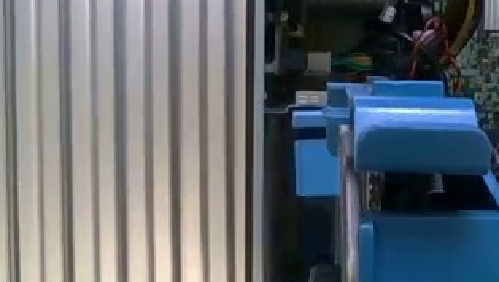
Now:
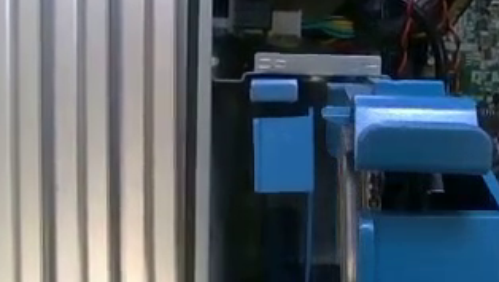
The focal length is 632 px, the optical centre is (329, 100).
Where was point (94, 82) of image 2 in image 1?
[159, 103]
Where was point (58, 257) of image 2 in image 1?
[130, 249]
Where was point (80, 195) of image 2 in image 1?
[148, 197]
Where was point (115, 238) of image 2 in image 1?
[176, 233]
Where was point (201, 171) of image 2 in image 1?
[256, 180]
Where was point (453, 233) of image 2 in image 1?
on the gripper
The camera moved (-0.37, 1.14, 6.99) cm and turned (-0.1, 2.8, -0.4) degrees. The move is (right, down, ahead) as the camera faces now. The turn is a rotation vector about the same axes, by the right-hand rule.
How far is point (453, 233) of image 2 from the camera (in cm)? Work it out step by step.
In image 1: it moves with the camera, so can't triangulate
Depth: about 9.1 cm
